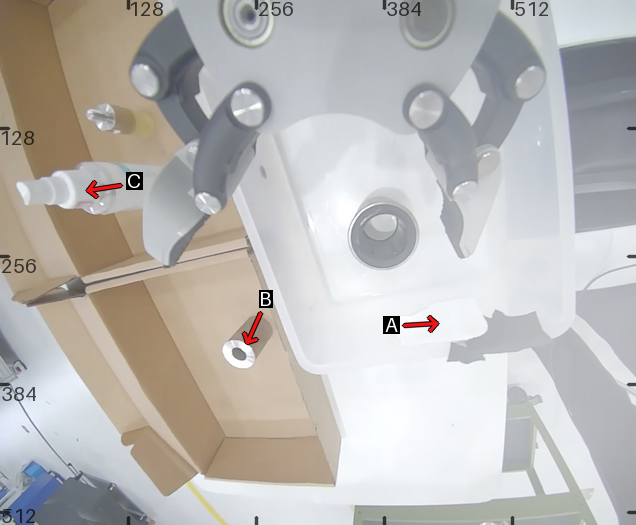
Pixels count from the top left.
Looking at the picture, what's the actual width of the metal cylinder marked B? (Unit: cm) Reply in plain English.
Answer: My estimate is 3.6 centimeters.
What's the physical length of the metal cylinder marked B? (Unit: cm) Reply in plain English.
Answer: About 6.3 centimeters.
